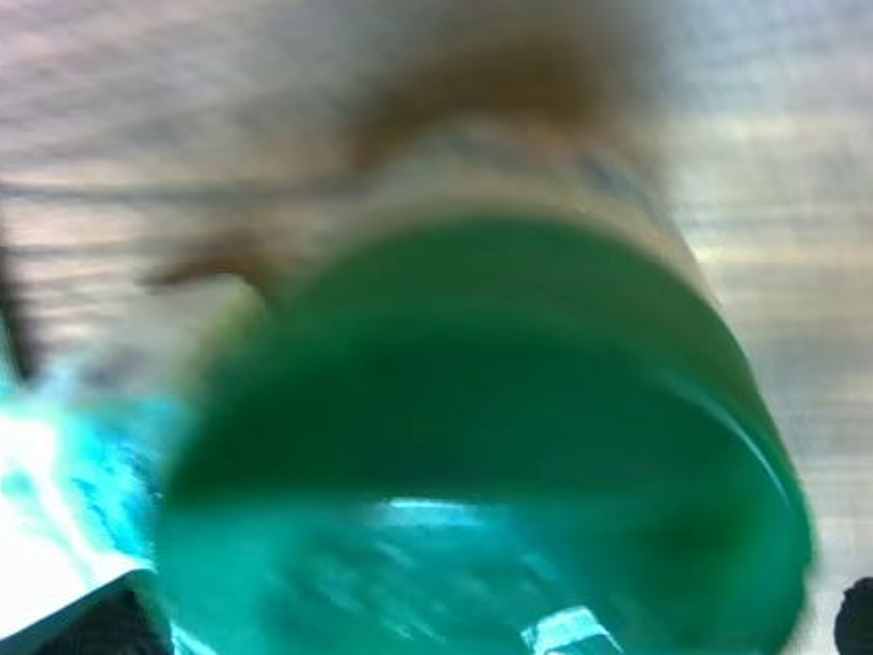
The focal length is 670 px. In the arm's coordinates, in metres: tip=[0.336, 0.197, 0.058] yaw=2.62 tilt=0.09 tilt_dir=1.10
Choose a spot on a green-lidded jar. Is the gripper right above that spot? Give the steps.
Green-lidded jar: pixel (483, 532)
Going straight down, the gripper lands at: (522, 381)
Error right in the picture ≈ -0.004 m
Error up in the picture ≈ 0.028 m, after correcting for the viewing angle (in raw pixels, the point is below the landing spot)
Picture right, in the arm's axes = (cos(yaw), sin(yaw)) = (cos(2.62), sin(2.62)) = (-0.867, 0.498)
Picture up, in the arm's axes = (-sin(yaw), cos(yaw)) = (-0.498, -0.867)
Move = error right * picture right + error up * picture up = -0.004 * (-0.867, 0.498) + 0.028 * (-0.498, -0.867) = (-0.010, -0.026) m
New position = tip + move = (0.336, 0.197) + (-0.010, -0.026) = (0.326, 0.171) m
Length of the move = sqrt((-0.010)^2 + (-0.026)^2) = 0.028 m
Lined up (within 0.02 m)? 0.028 >= 0.02, so no
